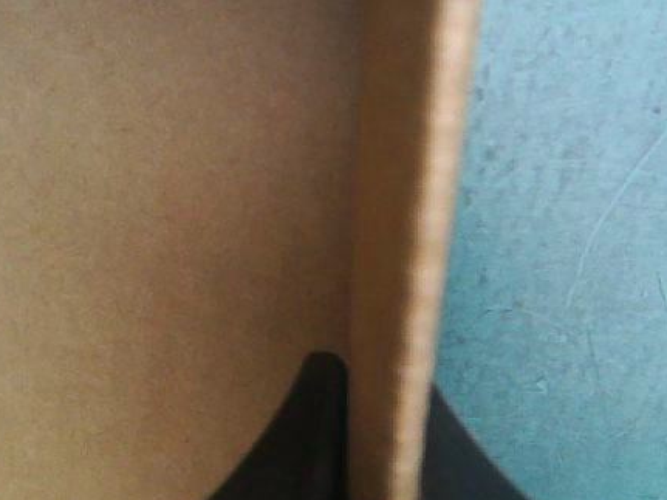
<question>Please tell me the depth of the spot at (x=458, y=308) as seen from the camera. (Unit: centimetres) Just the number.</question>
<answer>24.3</answer>
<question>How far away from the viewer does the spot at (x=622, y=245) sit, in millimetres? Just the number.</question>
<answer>238</answer>
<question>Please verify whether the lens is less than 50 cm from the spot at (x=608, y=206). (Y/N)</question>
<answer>Y</answer>
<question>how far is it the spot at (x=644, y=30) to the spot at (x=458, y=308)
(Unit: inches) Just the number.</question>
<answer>4.1</answer>
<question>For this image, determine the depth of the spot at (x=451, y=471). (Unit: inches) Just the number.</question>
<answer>3.4</answer>
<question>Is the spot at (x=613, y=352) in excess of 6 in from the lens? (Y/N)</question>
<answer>Y</answer>
